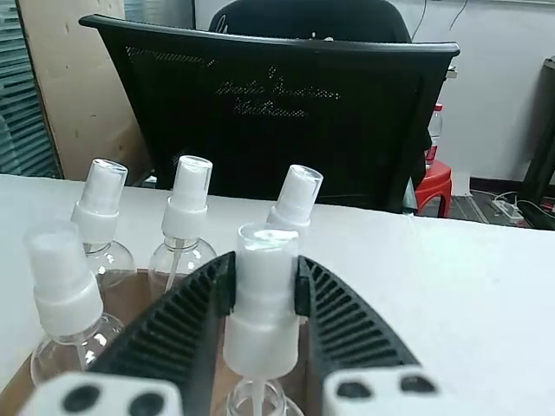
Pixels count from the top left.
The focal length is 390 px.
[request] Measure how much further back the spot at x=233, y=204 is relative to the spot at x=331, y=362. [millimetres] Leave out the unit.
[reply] 427
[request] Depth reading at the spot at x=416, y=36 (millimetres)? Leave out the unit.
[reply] 1833
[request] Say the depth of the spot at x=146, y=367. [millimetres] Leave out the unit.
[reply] 83
